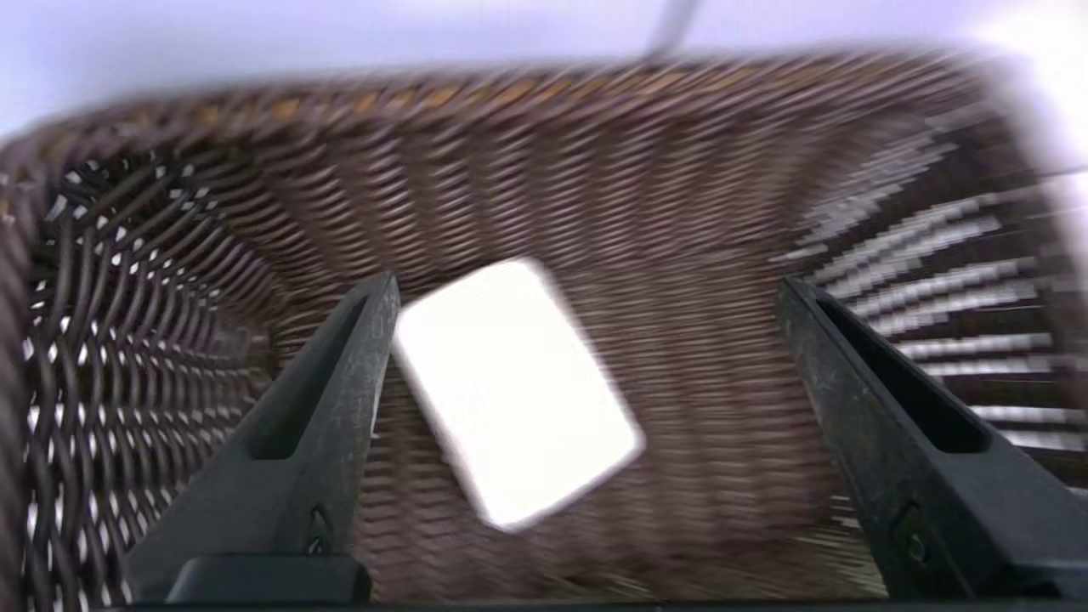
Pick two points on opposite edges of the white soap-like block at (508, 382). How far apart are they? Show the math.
True size ≈ 9.1 cm
Edge pixels: (451, 281), (575, 500)
Size in pixels = sqrt((575 - 451)^2 + (500 - 281)^2) = 252 px
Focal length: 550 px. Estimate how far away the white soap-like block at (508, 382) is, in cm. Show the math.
Distance = focal length * true size / size in pixels = 550 * 9.1 / 252 = 19.9 cm
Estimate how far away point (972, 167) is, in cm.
17.4
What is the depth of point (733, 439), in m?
0.23
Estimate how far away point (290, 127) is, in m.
0.14
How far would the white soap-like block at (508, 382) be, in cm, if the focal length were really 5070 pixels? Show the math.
Distance = focal length * true size / size in pixels = 5070 * 9.1 / 252 = 183.1 cm
